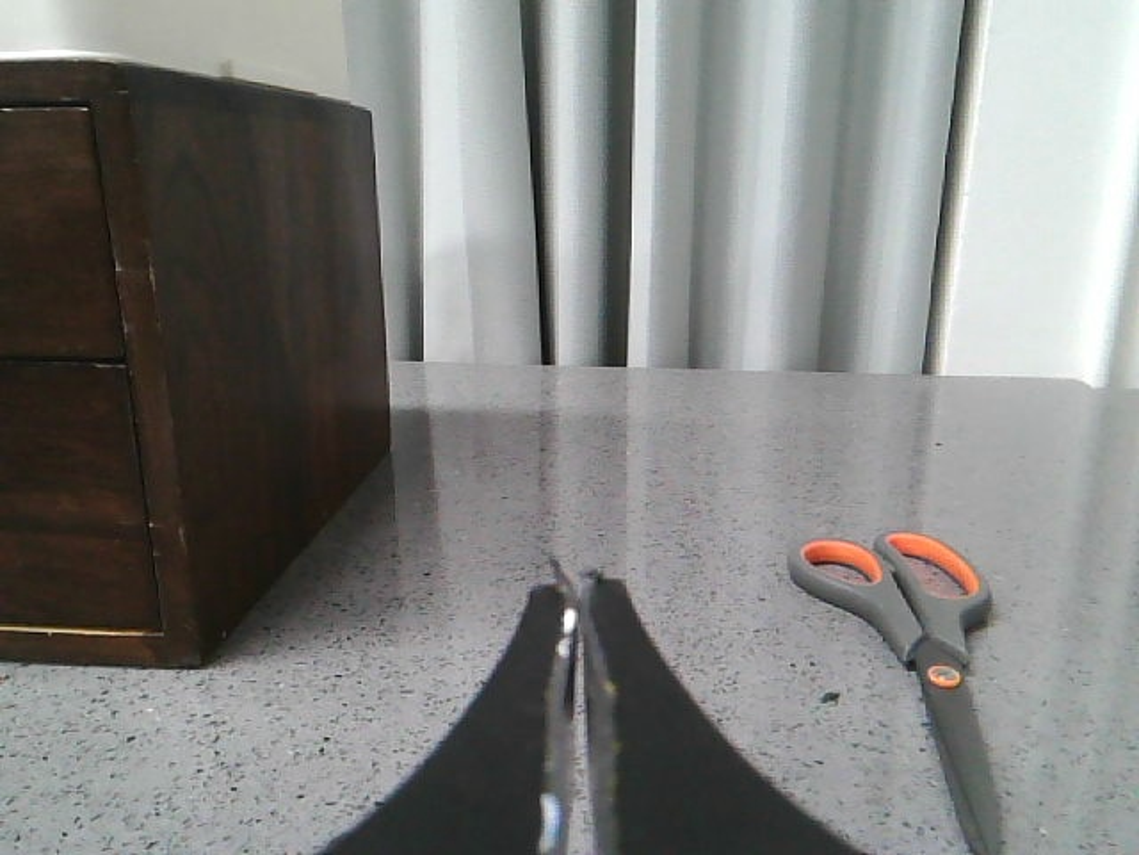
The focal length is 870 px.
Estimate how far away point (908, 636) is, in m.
0.326
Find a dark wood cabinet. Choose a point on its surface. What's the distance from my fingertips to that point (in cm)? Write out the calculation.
Where the fingertips would meet: pixel (581, 645), depth ≈ 11.7 cm
Dark wood cabinet: pixel (250, 341), depth ≈ 34.6 cm
Ahead = object depth - fingertip depth = 34.6 - 11.7 = 22.9 cm
Right of the fingertips ≈ -13.0 cm
Down from the fingertips ≈ -5.9 cm
Distance = √(ahead² + right² + down²) = √(22.9² + (-13.0)² + (-5.9)²) = 27.0 cm
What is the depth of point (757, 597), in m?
0.371
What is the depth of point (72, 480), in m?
0.299
